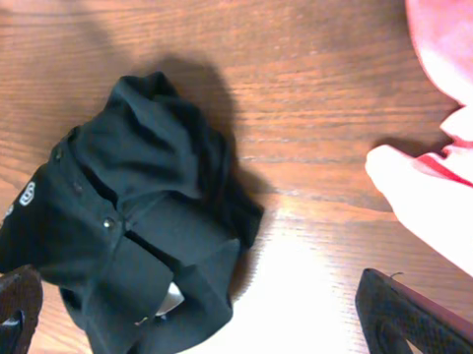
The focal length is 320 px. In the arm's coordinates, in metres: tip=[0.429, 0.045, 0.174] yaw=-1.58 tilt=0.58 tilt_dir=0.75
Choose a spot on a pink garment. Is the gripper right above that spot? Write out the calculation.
Pink garment: pixel (450, 193)
Where the gripper would land: (291, 214)
Gap right in the picture ≈ 0.100 m
Gap up in the picture ≈ 0.023 m
Picture right, in the arm's axes = (cos(yaw), sin(yaw)) = (cos(-1.58), sin(-1.58)) = (-0.009, -1.000)
Picture up, in the arm's axes = (-sin(yaw), cos(yaw)) = (1.000, -0.009)
Move = gap right × picture right + gap up × picture up = 0.100 × (-0.009, -1.000) + 0.023 × (1.000, -0.009) = (0.022, -0.100) m
Target = tip + move = (0.429, 0.045) + (0.022, -0.100) = (0.451, -0.055) m
Length of the move = √(0.022² + (-0.100)²) = 0.102 m
Lined up (within 0.02 m)? 0.102 ≥ 0.02, so no
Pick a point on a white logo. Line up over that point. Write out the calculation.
White logo: pixel (28, 196)
Where the gripper would land: (291, 214)
Gap right in the picture ≈ -0.226 m
Gap up in the picture ≈ 0.010 m
Picture right, in the arm's axes = (cos(yaw), sin(yaw)) = (cos(-1.58), sin(-1.58)) = (-0.009, -1.000)
Picture up, in the arm's axes = (-sin(yaw), cos(yaw)) = (1.000, -0.009)
Move = gap right × picture right + gap up × picture up = -0.226 × (-0.009, -1.000) + 0.010 × (1.000, -0.009) = (0.012, 0.226) m
Target = tip + move = (0.429, 0.045) + (0.012, 0.226) = (0.441, 0.271) m
Length of the move = √(0.012² + 0.226²) = 0.226 m
Lined up to begin with (within 0.02 m)? 0.226 ≥ 0.02, so no
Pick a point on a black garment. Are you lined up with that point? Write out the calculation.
Black garment: pixel (133, 219)
Where the gripper would land: (291, 214)
Gap right in the picture ≈ -0.112 m
Gap up in the picture ≈ -0.004 m
Picture right, in the arm's axes = (cos(yaw), sin(yaw)) = (cos(-1.58), sin(-1.58)) = (-0.009, -1.000)
Picture up, in the arm's axes = (-sin(yaw), cos(yaw)) = (1.000, -0.009)
Move = gap right × picture right + gap up × picture up = -0.112 × (-0.009, -1.000) + (-0.004) × (1.000, -0.009) = (-0.003, 0.112) m
Target = tip + move = (0.429, 0.045) + (-0.003, 0.112) = (0.426, 0.157) m
Length of the move = √((-0.003)² + 0.112²) = 0.112 m
Lined up (within 0.02 m)? 0.112 ≥ 0.02, so no
